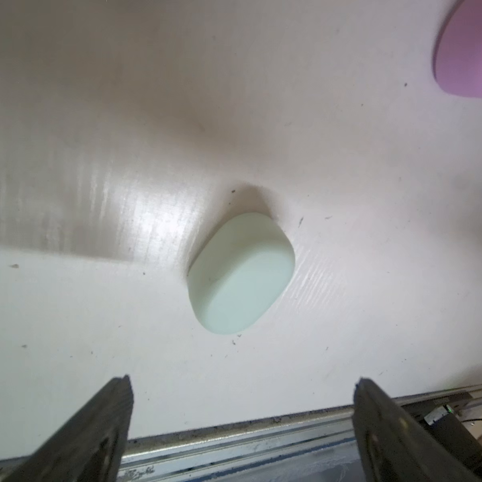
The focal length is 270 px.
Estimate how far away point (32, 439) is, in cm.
16.2
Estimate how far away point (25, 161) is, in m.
0.09
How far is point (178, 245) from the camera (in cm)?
13.1
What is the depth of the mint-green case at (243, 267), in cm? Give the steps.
Real size ≈ 5.6 cm
Edge pixels: (197, 318), (280, 228)
Size in pixels = sqrt((280 - 197)^2 + (318 - 228)^2) = 122 px
Distance = focal length * real size / size in pixels = 270 * 5.6 / 122 = 12.4 cm
